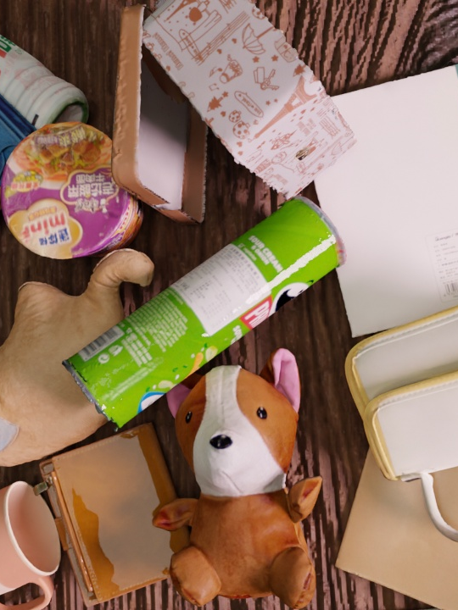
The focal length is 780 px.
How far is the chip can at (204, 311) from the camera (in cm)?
62.5
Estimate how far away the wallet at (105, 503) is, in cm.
66.9
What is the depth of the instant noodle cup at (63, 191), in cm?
67.0
